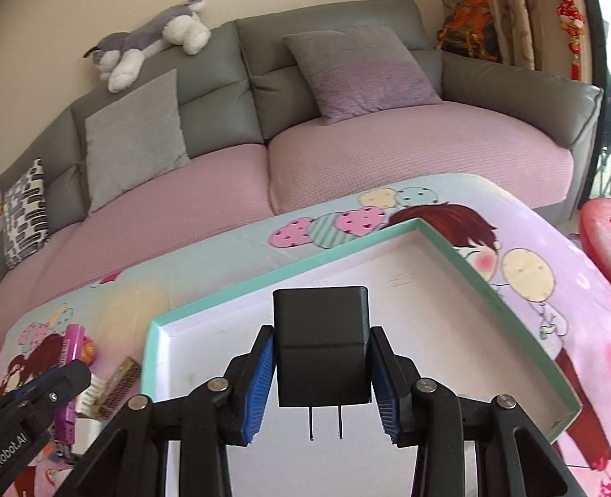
The point at [524, 304] sits 18.0cm from the camera.
In this photo, of the point at [415, 422] and the point at [162, 58], the more distant one is the point at [162, 58].
Measured from the camera, the point at [536, 123] is 51.0cm away.
In camera coordinates, the point at [430, 47] has a depth of 86.3cm.
The camera depth at the point at [209, 187] is 57.9cm.
The camera sees the point at [521, 98] at a depth of 54.8cm.
